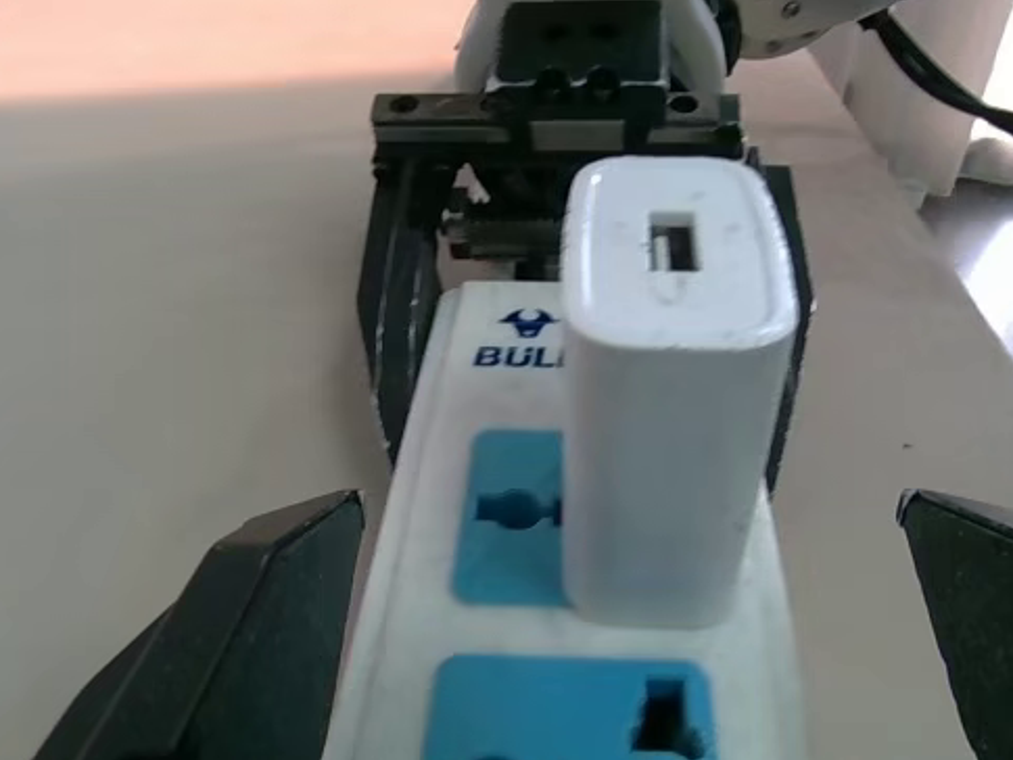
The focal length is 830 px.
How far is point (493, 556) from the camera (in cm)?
11.2
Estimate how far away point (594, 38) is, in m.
0.164
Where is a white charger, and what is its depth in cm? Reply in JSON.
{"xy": [681, 383], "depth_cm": 7.8}
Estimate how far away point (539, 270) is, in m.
0.194
